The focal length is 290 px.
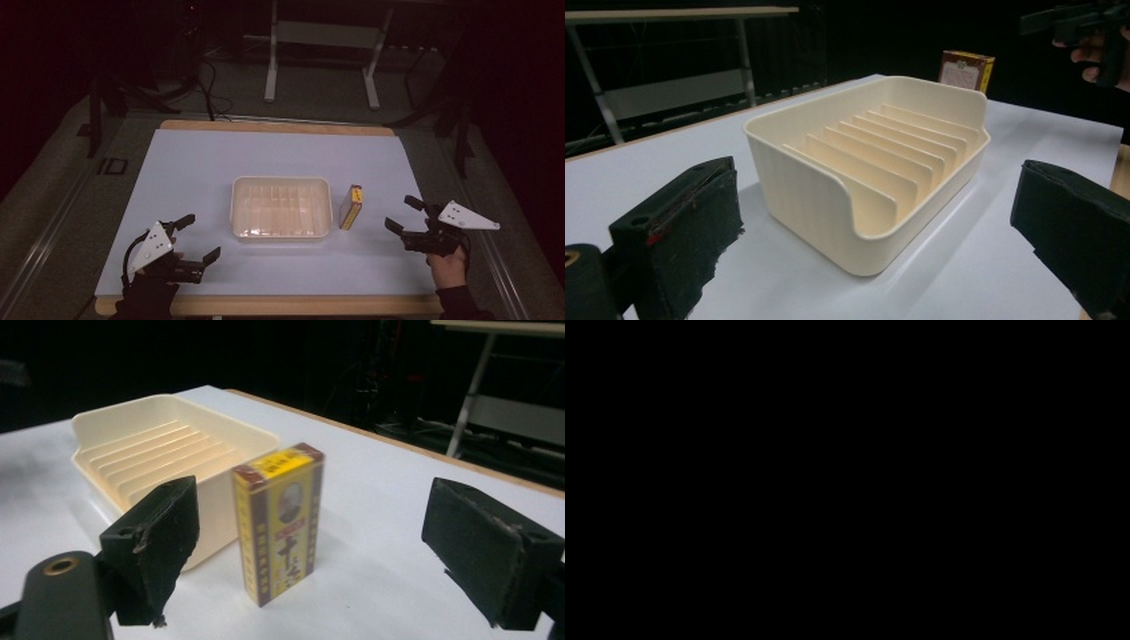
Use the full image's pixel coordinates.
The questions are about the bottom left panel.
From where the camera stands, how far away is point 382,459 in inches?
17.20

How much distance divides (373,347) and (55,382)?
1.724 metres

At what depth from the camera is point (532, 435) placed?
4.421 feet

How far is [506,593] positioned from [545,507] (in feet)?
1.240

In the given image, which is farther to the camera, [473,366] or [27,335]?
[473,366]

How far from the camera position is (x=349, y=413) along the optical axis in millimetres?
1854

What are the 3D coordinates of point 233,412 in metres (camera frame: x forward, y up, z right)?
(0.607, 0.140, -0.101)

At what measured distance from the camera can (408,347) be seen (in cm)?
181.2

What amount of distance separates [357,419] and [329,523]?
5.949 feet

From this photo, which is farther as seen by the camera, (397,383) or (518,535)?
(397,383)

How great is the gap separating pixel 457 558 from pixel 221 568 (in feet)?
0.730

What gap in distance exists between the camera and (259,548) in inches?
7.71

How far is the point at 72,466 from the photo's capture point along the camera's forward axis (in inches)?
16.81

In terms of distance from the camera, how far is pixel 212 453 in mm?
325

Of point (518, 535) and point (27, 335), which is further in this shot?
point (27, 335)

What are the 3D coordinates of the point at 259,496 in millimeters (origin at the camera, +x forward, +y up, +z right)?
(173, -10, -14)

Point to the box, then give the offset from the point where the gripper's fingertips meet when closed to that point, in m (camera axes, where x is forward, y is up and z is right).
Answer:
(284, 520), offset (0.086, -0.021, -0.007)

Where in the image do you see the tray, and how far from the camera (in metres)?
(135,447), 0.352 metres

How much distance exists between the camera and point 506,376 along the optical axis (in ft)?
5.195
